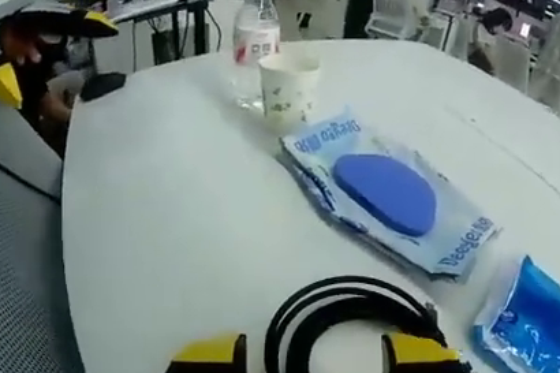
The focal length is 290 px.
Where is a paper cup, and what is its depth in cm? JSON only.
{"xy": [290, 74], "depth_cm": 27.0}
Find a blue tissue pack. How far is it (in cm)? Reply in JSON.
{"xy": [369, 183], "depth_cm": 26.2}
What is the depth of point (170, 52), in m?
1.465
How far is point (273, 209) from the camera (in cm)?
24.2
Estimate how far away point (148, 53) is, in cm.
139.0
